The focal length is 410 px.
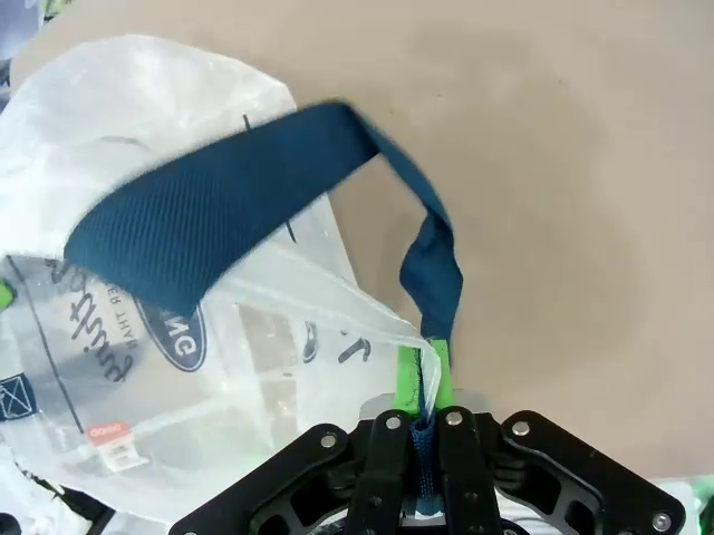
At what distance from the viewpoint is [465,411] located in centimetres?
10.5

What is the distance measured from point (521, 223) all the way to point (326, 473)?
0.25 m

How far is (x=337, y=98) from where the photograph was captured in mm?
305

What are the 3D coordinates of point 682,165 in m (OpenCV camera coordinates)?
(0.237, -0.082, 0.213)

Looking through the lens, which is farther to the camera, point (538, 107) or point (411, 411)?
point (538, 107)

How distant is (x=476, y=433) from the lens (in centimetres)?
9.5

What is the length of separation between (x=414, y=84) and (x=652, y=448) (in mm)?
384

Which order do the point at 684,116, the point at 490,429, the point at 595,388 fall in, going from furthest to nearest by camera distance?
the point at 595,388 → the point at 684,116 → the point at 490,429

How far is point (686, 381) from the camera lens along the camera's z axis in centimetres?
25.4

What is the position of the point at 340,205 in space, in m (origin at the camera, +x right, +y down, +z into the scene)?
(-0.009, -0.062, 0.334)

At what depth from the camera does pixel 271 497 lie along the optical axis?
0.266 feet

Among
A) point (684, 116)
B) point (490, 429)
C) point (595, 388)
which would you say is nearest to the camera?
point (490, 429)

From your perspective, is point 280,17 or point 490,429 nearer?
point 490,429

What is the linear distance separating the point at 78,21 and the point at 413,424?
0.62 meters

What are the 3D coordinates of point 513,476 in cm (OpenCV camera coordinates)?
(4.3, 5.2, 9.3)

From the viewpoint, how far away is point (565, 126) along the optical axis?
9.58 inches

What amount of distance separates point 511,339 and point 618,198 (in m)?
0.14

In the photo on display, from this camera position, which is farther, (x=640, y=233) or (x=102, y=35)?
(x=102, y=35)

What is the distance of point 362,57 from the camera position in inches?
11.22

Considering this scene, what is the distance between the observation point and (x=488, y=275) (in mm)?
303

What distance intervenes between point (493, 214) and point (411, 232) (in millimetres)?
66

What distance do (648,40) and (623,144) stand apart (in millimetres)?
85

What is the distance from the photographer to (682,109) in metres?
0.20
